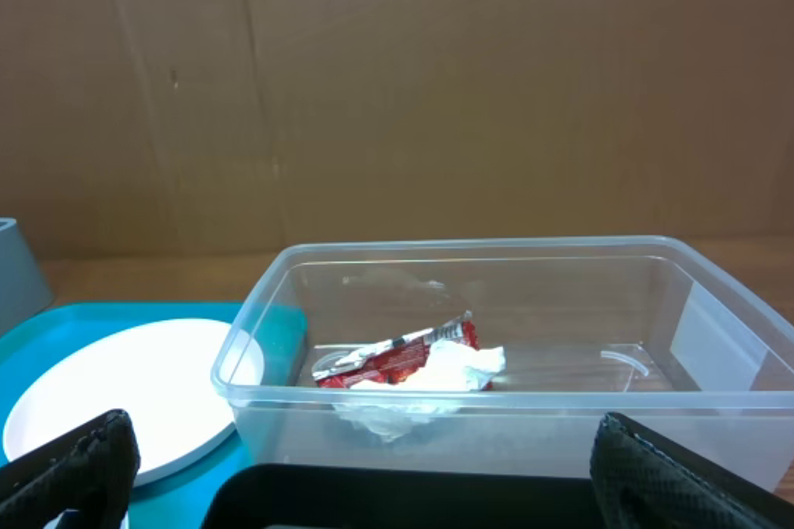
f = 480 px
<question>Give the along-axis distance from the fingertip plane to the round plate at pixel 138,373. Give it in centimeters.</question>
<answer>26.0 cm</answer>
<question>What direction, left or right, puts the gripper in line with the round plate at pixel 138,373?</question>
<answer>Left</answer>
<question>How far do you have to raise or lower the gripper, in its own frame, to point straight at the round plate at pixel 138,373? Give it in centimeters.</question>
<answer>Down by 18.7 cm</answer>
